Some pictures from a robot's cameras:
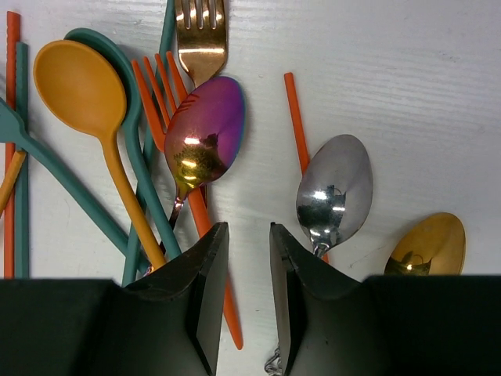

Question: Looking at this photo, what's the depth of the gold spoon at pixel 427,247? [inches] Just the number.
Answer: 5.8

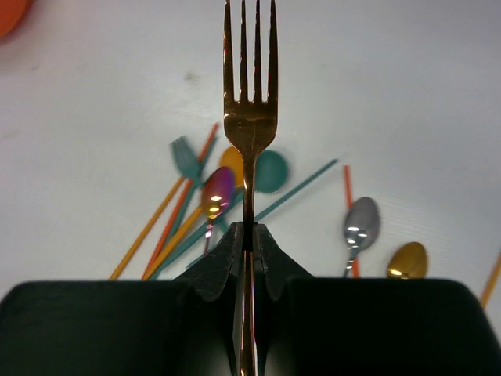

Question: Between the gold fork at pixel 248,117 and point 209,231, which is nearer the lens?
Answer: gold fork at pixel 248,117

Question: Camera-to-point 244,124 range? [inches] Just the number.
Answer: 5.2

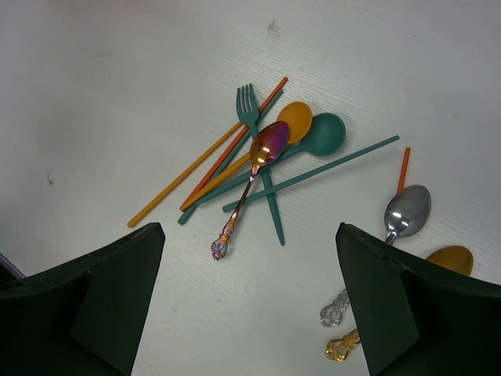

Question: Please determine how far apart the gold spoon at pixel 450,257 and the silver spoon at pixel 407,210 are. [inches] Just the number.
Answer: 2.1

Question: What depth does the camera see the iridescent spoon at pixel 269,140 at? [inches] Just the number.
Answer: 12.2

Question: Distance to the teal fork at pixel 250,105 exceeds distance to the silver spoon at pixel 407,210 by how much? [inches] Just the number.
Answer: 2.2

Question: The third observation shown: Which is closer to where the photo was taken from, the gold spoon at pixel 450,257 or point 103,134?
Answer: gold spoon at pixel 450,257

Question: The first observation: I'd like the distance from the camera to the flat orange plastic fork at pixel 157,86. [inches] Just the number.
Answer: 5.7

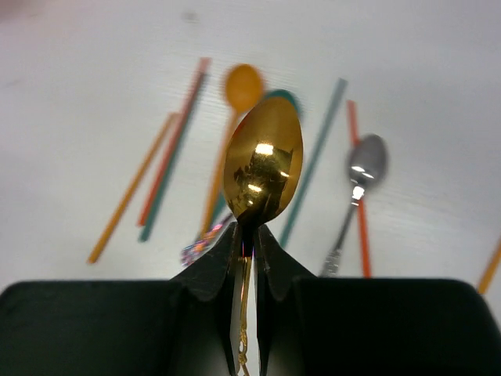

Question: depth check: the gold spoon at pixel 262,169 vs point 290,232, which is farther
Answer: point 290,232

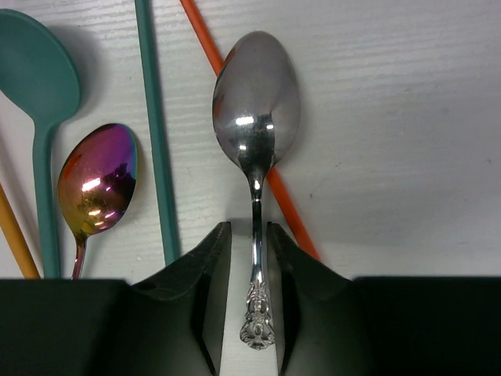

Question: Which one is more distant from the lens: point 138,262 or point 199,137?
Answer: point 138,262

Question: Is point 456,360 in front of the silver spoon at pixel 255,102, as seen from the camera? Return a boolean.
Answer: True

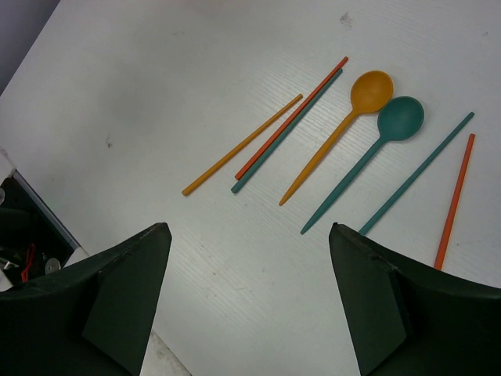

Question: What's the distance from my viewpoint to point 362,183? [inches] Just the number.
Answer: 12.6

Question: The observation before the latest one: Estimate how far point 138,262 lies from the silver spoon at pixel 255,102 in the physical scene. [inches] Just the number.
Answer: 4.2

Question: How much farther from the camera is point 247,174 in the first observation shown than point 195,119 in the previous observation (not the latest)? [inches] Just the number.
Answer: 1.0

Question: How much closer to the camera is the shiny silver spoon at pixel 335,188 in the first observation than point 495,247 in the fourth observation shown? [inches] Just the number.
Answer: 5.0

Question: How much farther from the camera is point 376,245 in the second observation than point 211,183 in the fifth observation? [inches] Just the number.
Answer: 6.2

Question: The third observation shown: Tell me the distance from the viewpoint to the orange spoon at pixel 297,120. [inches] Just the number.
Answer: 12.1

